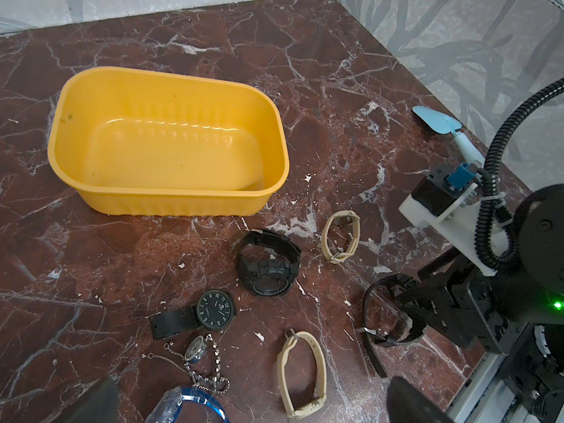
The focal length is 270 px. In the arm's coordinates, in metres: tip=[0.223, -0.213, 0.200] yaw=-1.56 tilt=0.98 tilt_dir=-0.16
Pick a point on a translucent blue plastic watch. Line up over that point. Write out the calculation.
Translucent blue plastic watch: pixel (161, 419)
Where the gripper would land: (209, 393)
Error right in the image ≈ -0.038 m
Error up in the image ≈ -0.016 m
Image right, in the arm's axes = (cos(yaw), sin(yaw)) = (cos(-1.56), sin(-1.56)) = (0.011, -1.000)
Image up, in the arm's axes = (-sin(yaw), cos(yaw)) = (1.000, 0.011)
Move = error right × image right + error up × image up = -0.038 × (0.011, -1.000) + (-0.016) × (1.000, 0.011) = (-0.016, 0.038) m
New position = tip + move = (0.223, -0.213) + (-0.016, 0.038) = (0.207, -0.175) m
Length of the move = √((-0.016)² + 0.038²) = 0.041 m
Lined up to begin with (within 0.02 m)? 0.041 ≥ 0.02, so no
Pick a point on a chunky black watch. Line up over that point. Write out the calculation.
Chunky black watch: pixel (212, 313)
Where the gripper would land: (209, 393)
Error right in the image ≈ -0.001 m
Error up in the image ≈ 0.070 m
Image right, in the arm's axes = (cos(yaw), sin(yaw)) = (cos(-1.56), sin(-1.56)) = (0.011, -1.000)
Image up, in the arm's axes = (-sin(yaw), cos(yaw)) = (1.000, 0.011)
Move = error right × image right + error up × image up = -0.001 × (0.011, -1.000) + 0.070 × (1.000, 0.011) = (0.070, 0.002) m
New position = tip + move = (0.223, -0.213) + (0.070, 0.002) = (0.293, -0.211) m
Length of the move = √(0.070² + 0.002²) = 0.070 m
Lined up to begin with (within 0.02 m)? 0.070 ≥ 0.02, so no
